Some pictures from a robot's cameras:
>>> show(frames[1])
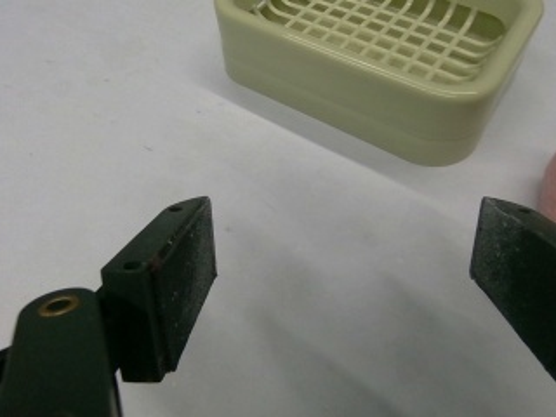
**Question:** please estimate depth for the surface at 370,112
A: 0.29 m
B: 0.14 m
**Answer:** B

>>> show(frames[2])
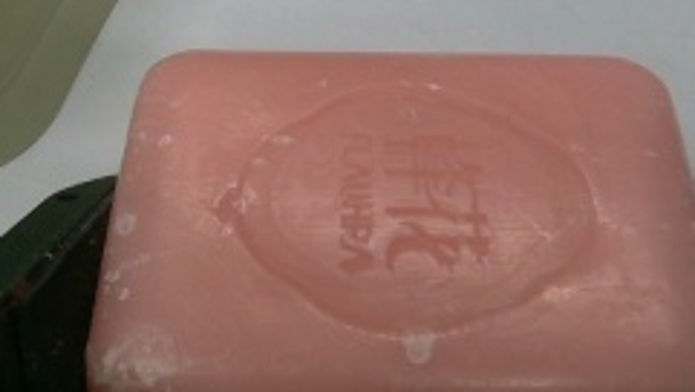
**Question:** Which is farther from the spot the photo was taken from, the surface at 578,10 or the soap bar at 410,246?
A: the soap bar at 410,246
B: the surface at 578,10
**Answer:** B

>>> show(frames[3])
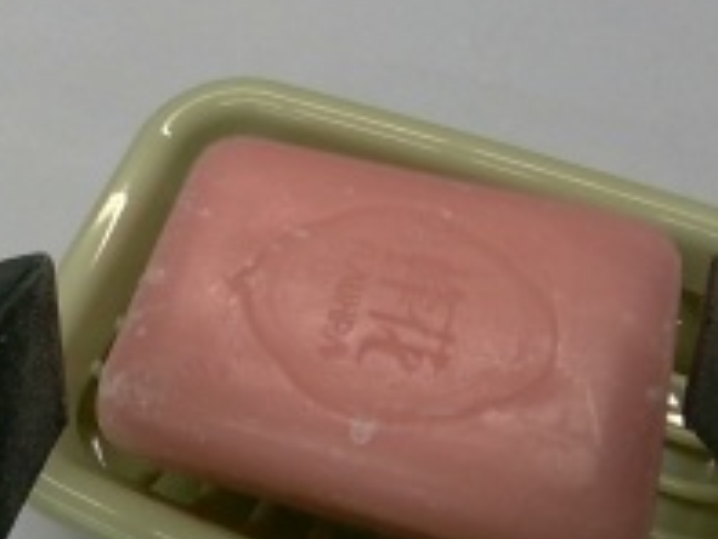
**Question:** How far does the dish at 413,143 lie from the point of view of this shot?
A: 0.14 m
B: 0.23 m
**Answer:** A

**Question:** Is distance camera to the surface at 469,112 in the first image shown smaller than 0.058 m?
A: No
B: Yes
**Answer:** A

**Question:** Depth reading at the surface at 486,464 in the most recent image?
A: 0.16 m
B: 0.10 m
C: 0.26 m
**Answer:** B

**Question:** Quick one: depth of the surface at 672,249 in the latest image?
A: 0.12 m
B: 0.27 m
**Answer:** A

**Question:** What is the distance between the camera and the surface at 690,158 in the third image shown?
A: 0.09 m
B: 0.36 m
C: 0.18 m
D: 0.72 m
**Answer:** C

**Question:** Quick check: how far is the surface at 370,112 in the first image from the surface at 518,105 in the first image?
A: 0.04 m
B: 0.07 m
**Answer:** B

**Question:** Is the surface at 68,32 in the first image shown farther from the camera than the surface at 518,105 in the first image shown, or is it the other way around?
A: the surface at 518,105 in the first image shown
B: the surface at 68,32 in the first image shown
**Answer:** B

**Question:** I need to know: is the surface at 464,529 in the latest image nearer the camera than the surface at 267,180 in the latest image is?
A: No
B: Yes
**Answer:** B

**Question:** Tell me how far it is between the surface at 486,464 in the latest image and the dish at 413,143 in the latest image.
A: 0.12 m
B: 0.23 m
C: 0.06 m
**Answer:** C

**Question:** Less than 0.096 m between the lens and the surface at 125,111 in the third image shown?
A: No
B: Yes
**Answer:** A

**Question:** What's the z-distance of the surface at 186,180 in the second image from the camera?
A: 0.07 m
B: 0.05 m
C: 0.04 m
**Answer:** A

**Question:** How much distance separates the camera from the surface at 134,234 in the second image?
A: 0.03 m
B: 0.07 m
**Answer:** B

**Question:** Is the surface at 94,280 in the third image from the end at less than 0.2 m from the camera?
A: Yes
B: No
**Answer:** A

